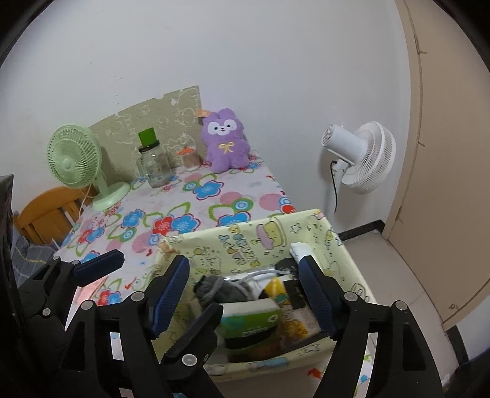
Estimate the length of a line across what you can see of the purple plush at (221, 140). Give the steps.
Actual size ≈ 12.5 cm
Opposite edges: (205, 144), (244, 136)
Size in pixels = √((244 − 205)² + (144 − 136)²) = 40 px
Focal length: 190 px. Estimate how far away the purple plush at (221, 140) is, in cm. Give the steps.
Depth = focal length × actual size / size in pixels = 190 × 12.5 / 40 = 59.4 cm
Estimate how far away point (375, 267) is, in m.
0.954
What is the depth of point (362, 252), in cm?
106.6
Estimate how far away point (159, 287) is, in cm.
8.2
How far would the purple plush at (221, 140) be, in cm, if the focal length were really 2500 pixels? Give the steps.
Depth = focal length × actual size / size in pixels = 2500 × 12.5 / 40 = 781.2 cm
